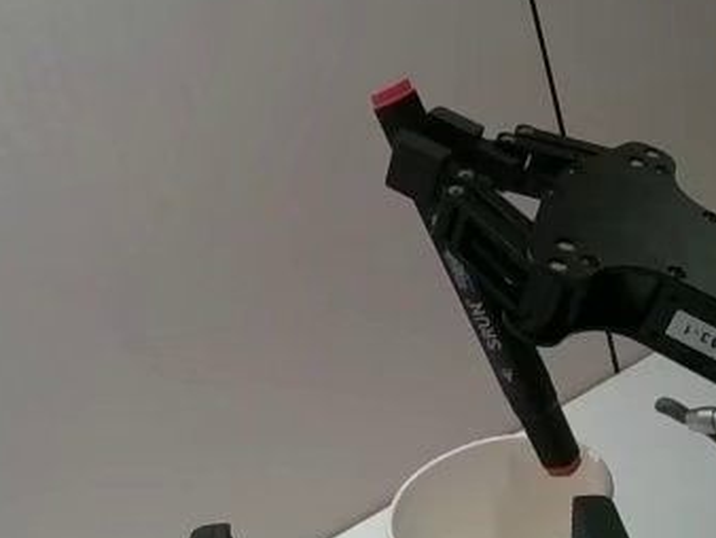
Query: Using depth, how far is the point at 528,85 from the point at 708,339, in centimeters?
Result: 34.6 cm
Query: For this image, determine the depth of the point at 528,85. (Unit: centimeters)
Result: 54.1 cm
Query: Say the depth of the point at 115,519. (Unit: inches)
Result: 18.2 in
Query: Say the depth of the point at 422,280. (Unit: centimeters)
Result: 52.8 cm
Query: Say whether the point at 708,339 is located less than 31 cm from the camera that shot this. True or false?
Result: true
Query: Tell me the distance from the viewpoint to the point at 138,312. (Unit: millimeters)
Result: 452 mm
